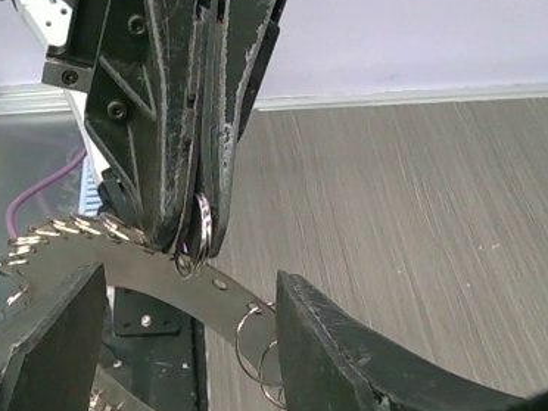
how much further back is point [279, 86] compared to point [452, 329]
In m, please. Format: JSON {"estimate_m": 0.269}
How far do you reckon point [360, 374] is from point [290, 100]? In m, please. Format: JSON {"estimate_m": 0.783}
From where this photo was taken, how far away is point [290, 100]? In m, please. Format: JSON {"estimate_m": 0.845}
